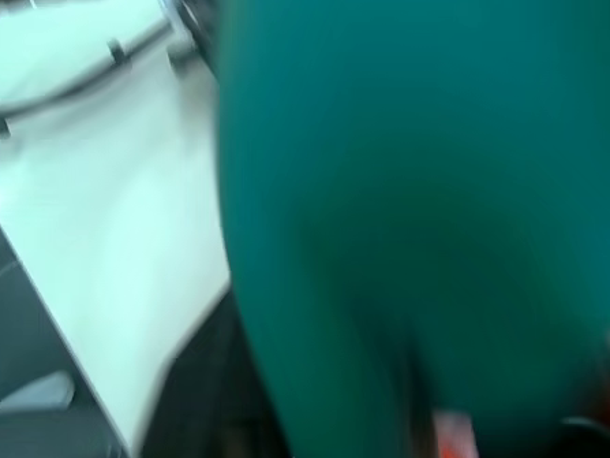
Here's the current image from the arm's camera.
Distance, the spot at <74, 129> to the spot at <89, 250>?
1: 8.8 cm
2: 32.0 cm
3: 13.5 cm
4: 20.8 cm
Answer:
1: 8.8 cm
Who is nearer to the camera, the spot at <116, 416> or the spot at <25, 234>?
1: the spot at <25, 234>
2: the spot at <116, 416>
Answer:
2: the spot at <116, 416>
Measure how far the spot at <116, 416> and the spot at <107, 82> are from each other.
1: 41.7 cm
2: 4.7 cm
3: 20.1 cm
4: 9.7 cm
Answer:
3: 20.1 cm
Is the gap between the camera and the spot at <89, 250> smaller than 40 cm?
1: Yes
2: No
Answer:
1: Yes
Give the depth of the spot at <103, 276> relative to the camera.
1: 25.7 cm
2: 53.2 cm
3: 6.0 cm
4: 12.4 cm
Answer:
1: 25.7 cm
From the spot at <25, 234>, how far is the spot at <103, 276>?
1: 15.3 cm
2: 6.0 cm
3: 24.4 cm
4: 9.6 cm
Answer:
2: 6.0 cm
